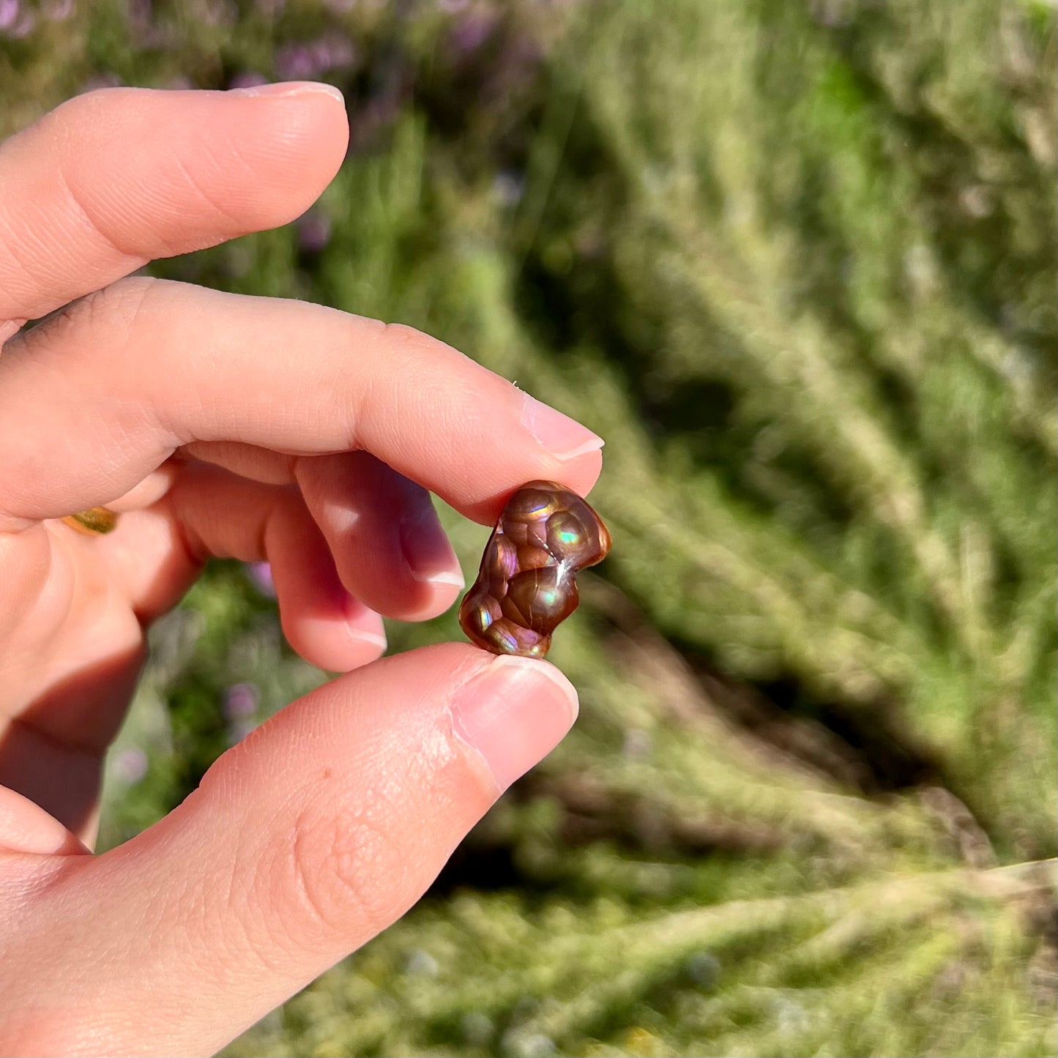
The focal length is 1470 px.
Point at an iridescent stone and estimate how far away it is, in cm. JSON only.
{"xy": [531, 570], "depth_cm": 17.2}
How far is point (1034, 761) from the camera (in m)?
0.26
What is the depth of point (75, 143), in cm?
17.7
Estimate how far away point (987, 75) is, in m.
0.25
